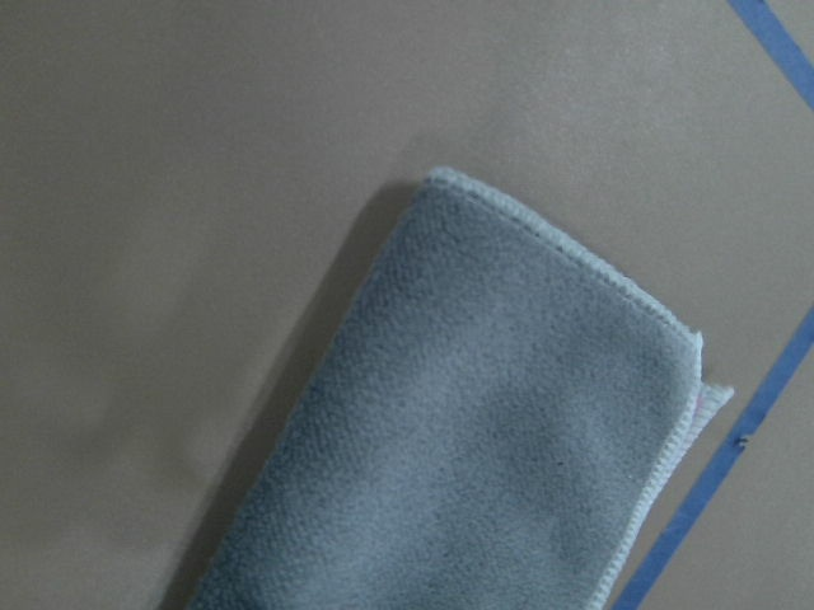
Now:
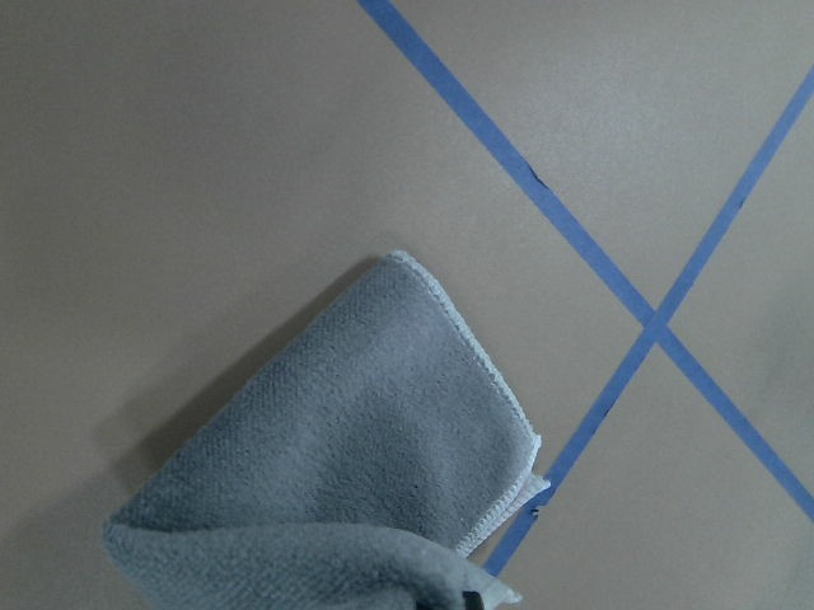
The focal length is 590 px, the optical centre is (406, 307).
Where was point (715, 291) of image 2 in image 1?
out of view
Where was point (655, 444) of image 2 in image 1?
out of view
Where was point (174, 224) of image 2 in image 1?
[273, 58]
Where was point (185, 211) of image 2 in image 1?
[285, 39]
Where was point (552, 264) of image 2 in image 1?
[766, 112]
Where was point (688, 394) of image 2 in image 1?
out of view
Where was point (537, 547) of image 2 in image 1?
[742, 486]
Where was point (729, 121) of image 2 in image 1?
out of view
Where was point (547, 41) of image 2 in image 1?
out of view
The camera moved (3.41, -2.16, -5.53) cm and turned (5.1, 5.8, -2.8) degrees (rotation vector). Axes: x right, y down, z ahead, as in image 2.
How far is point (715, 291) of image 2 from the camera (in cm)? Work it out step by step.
Match in image 1: out of view, so can't triangulate
Estimated depth ~ 30.0 cm
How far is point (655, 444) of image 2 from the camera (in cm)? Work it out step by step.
Match in image 1: out of view, so can't triangulate
Estimated depth ~ 29.1 cm
